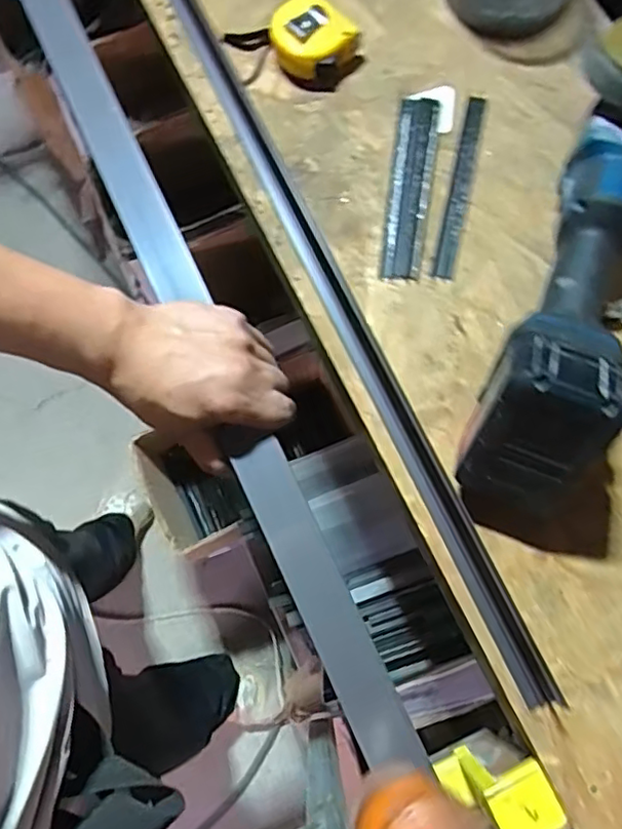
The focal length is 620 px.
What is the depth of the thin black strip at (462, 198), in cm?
51.8
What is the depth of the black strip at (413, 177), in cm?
51.7
